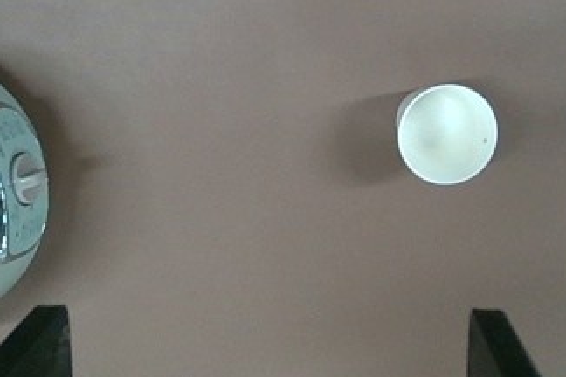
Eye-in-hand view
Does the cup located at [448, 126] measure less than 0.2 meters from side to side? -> yes
